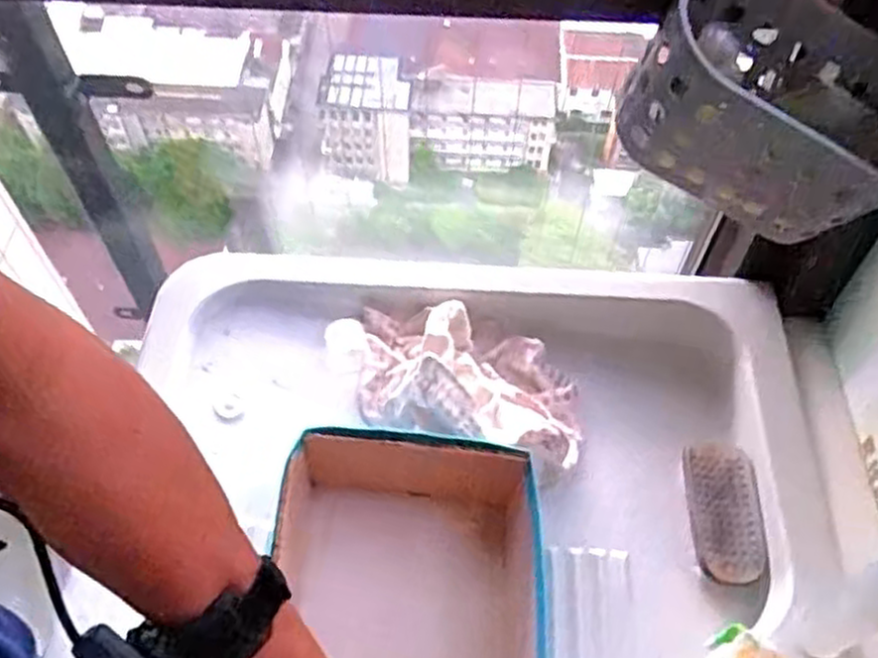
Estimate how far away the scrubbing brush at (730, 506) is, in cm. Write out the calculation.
Edges: (713, 442), (735, 588)
Real size across the view ≈ 12.3 cm
Size in pixels = √((735 - 713)² + (588 - 442)²) = 148 px
Focal length ≈ 780 px
Distance from the camera = focal length · real size / size in pixels = 780 · 12.3 / 148 = 64.8 cm
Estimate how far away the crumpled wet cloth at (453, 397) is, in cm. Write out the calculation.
Edges: (325, 339), (574, 409)
Real size across the view ≈ 22.1 cm
Size in pixels = √((574 - 325)² + (409 - 339)²) = 259 px
Distance from the camera = focal length · real size / size in pixels = 780 · 22.1 / 259 = 66.6 cm
